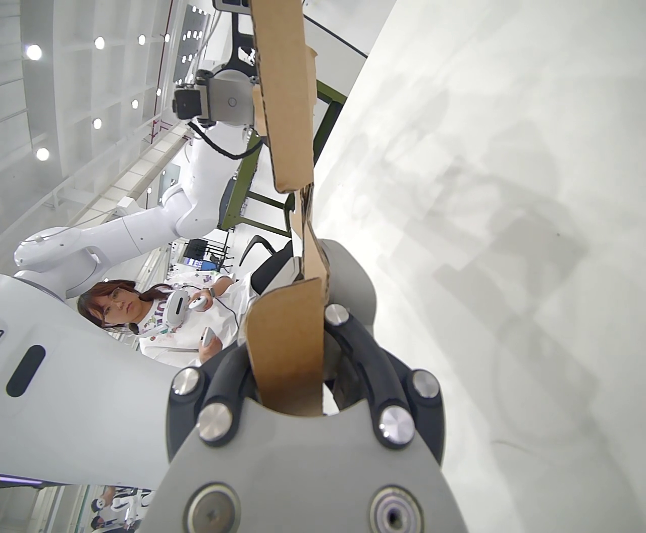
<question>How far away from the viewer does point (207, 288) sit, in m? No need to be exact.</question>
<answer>1.00</answer>
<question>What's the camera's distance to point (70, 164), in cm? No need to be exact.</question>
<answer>381</answer>
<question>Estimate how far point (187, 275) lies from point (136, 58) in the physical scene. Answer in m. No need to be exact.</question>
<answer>5.81</answer>
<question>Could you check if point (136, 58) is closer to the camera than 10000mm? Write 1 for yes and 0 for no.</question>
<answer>1</answer>
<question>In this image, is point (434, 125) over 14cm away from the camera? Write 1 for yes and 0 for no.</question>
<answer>1</answer>
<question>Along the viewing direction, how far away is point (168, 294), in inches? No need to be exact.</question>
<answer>38</answer>
